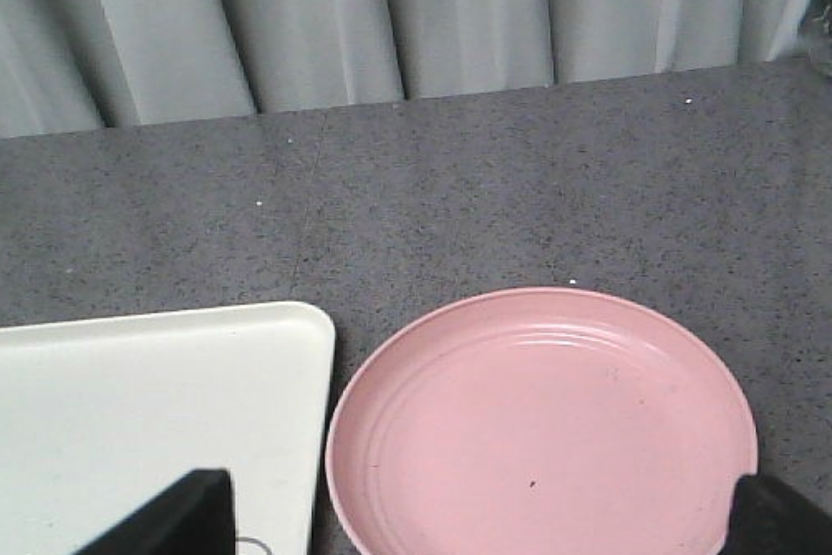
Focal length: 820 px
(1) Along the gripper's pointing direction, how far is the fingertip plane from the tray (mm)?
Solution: 309 millimeters
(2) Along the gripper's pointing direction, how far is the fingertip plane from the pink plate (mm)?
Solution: 253 millimeters
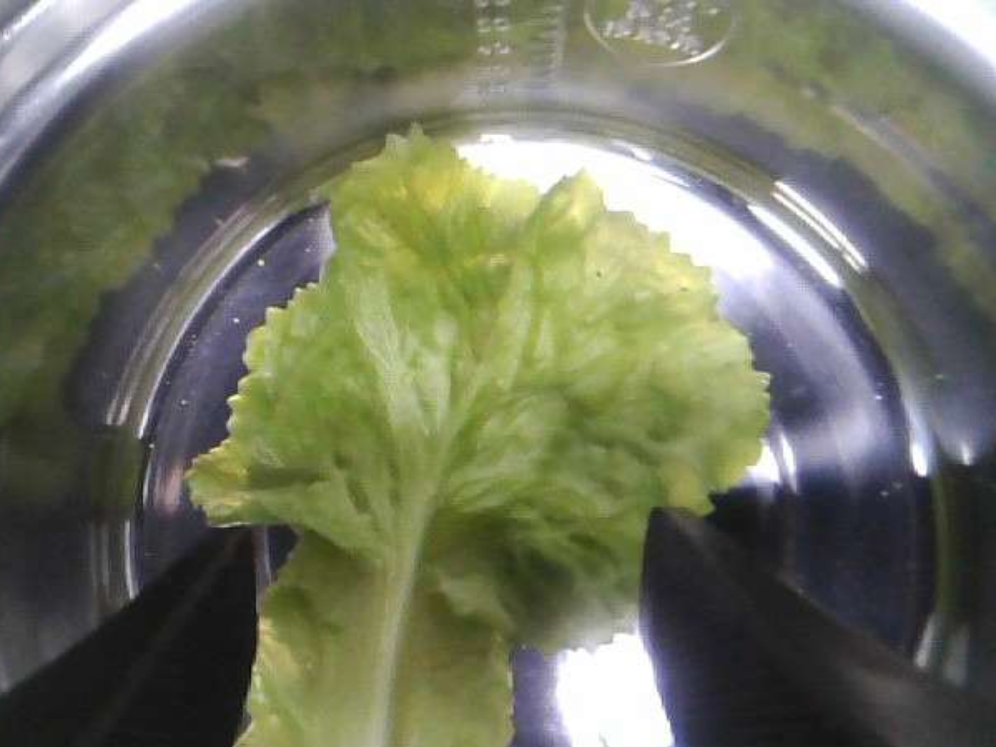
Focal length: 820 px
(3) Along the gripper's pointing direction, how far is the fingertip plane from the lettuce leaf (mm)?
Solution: 19 millimeters
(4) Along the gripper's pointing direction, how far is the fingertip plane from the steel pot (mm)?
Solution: 32 millimeters
